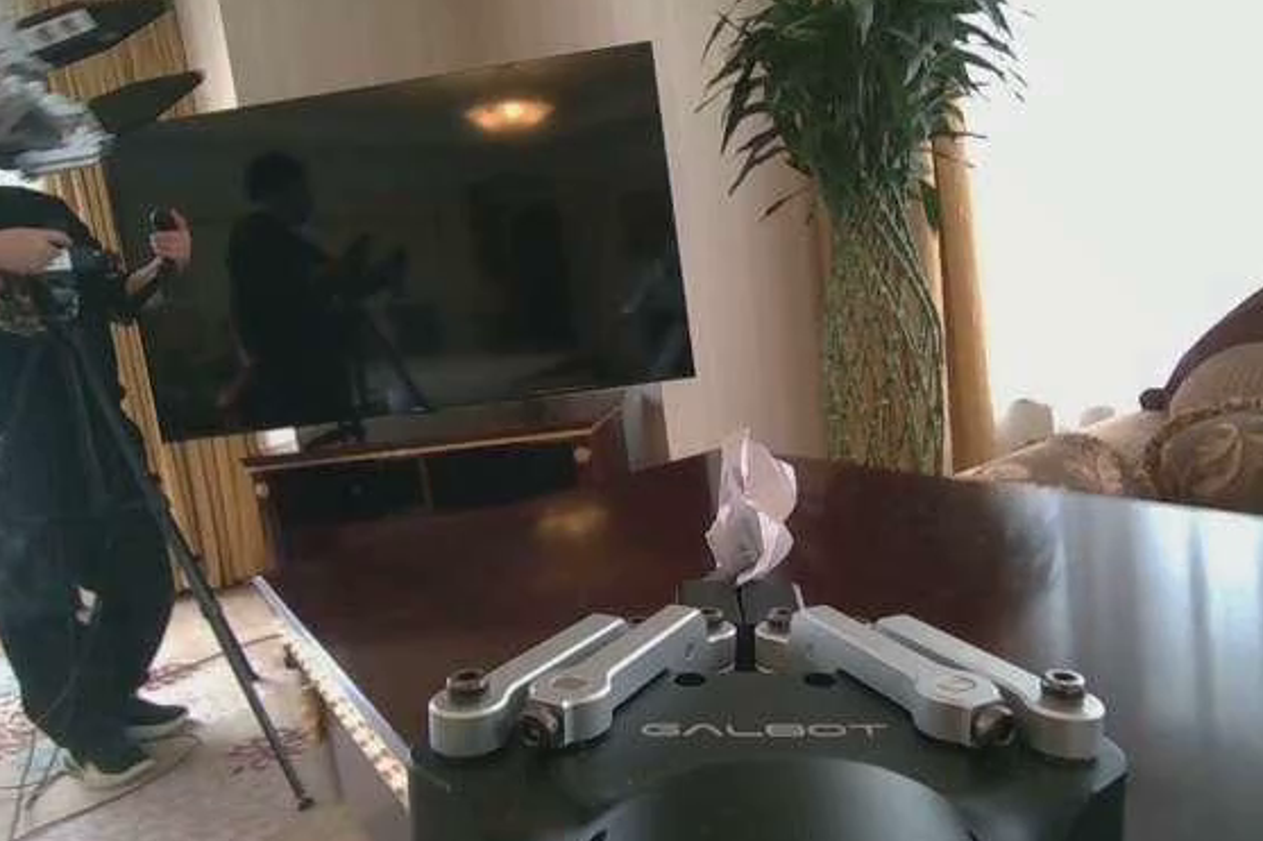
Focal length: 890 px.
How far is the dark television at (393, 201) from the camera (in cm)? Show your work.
True size ≈ 88.2 cm
Endpoints: (376, 87), (424, 408)
Size in the image = √((424 − 376)² + (408 − 87)²) = 325 px
Depth = focal length × true size / size in the image = 890 × 88.2 / 325 = 241.5 cm
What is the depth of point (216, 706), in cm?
234.6
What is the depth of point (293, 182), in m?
2.434
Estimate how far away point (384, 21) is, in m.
3.046
